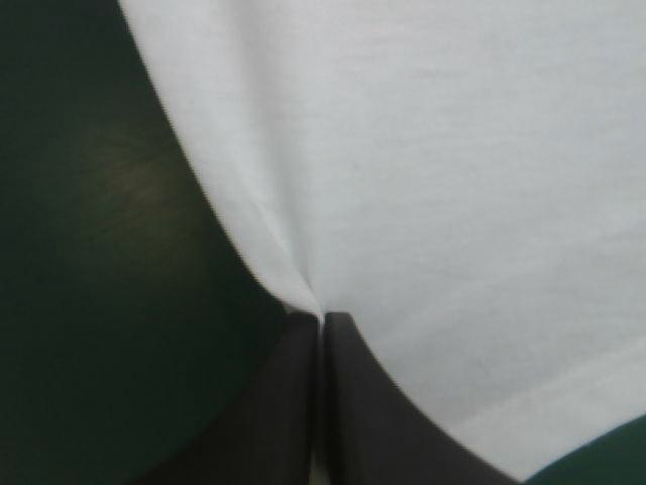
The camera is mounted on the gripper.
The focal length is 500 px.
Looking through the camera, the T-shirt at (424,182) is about 14.3 cm away.
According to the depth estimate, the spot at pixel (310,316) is 11.3 cm from the camera.
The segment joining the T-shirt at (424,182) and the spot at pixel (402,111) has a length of 2.1 cm.
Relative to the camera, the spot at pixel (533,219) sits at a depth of 15.0 cm.
